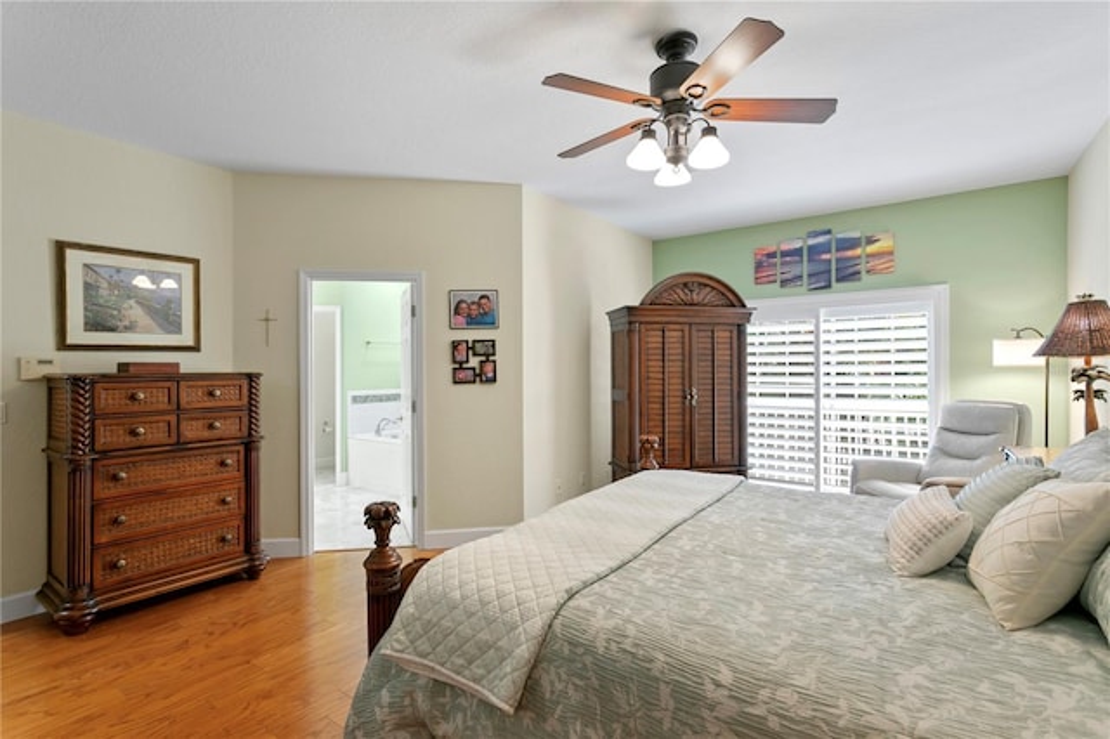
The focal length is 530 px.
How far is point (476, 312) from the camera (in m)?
3.85
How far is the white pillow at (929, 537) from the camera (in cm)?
144.7
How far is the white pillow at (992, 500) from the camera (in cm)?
153.1
